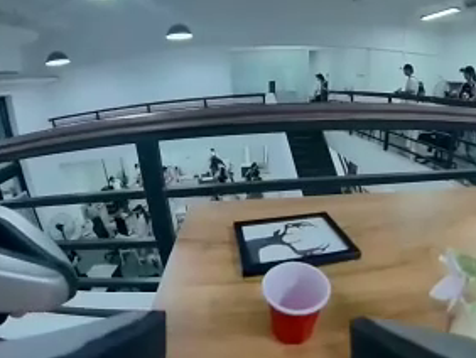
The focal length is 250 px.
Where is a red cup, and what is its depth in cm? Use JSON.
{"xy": [297, 289], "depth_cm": 29.8}
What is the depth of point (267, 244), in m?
0.455
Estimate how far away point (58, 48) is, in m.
4.134
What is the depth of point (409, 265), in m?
0.384
